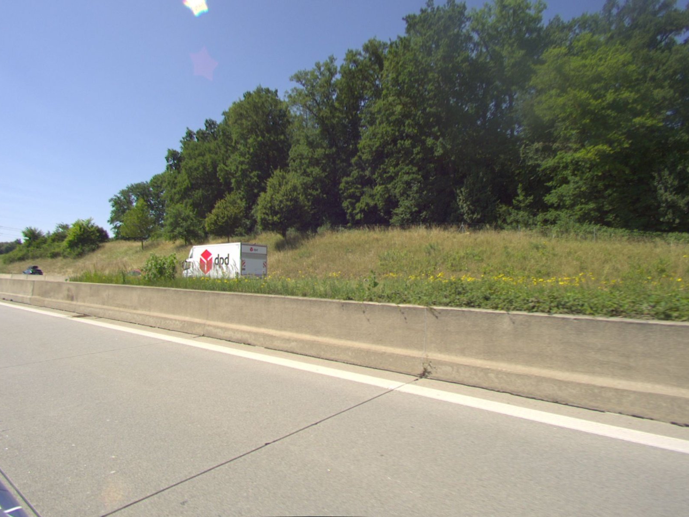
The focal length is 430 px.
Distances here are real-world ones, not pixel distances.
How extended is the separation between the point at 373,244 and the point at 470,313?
1462 inches

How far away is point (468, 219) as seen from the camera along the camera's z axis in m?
46.9

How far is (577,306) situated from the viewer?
4.95 meters

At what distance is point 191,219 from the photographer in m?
68.4

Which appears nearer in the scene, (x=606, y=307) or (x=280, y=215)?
(x=606, y=307)

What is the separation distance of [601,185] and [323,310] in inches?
1811

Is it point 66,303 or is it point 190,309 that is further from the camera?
point 66,303

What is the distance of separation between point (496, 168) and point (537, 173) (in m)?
6.93

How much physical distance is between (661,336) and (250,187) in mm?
72559

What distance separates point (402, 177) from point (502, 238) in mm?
15056

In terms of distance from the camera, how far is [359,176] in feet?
196

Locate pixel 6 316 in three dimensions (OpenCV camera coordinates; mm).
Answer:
(-10106, 1673, 12276)

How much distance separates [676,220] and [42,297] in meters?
44.4

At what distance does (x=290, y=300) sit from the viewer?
7.34 meters

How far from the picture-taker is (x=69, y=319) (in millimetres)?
11452

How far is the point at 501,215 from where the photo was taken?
1820 inches

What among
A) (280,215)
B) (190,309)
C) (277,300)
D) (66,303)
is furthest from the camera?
(280,215)

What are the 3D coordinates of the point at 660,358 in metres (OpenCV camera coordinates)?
(2.96, 0.91, 4.23)

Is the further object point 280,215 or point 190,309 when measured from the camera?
point 280,215

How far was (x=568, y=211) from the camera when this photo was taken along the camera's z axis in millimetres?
44194

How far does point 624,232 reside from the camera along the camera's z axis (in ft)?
125

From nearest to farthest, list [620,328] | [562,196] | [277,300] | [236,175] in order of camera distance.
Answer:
[620,328]
[277,300]
[562,196]
[236,175]

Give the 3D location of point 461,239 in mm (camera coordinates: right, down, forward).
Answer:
(9722, -1522, 36643)
